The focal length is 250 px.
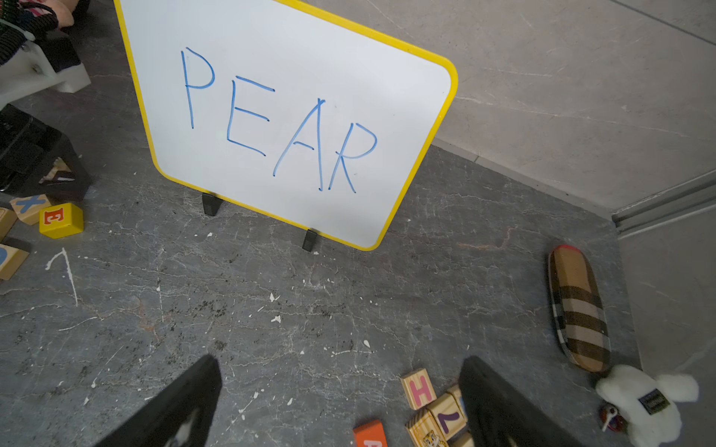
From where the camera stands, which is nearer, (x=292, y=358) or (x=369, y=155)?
(x=369, y=155)

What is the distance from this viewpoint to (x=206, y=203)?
1.037 ft

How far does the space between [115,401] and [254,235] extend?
200 mm

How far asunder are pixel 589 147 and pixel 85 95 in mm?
788

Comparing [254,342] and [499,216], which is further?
[499,216]

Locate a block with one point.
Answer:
(369, 435)

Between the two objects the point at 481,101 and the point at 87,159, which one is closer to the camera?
the point at 87,159

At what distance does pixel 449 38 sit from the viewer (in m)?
0.353

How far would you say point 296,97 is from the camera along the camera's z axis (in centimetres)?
23.3

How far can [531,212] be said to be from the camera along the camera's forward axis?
1.424 feet

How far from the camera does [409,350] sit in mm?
310

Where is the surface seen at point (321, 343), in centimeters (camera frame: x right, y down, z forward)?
(-2.8, 13.2, 29.5)

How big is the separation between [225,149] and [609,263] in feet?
2.014

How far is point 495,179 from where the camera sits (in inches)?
17.67

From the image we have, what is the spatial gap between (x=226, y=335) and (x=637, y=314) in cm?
66.9

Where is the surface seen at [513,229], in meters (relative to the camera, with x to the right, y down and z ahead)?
(0.279, 0.009, 0.412)

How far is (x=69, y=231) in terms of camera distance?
286mm

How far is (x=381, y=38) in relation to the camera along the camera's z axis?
195 mm
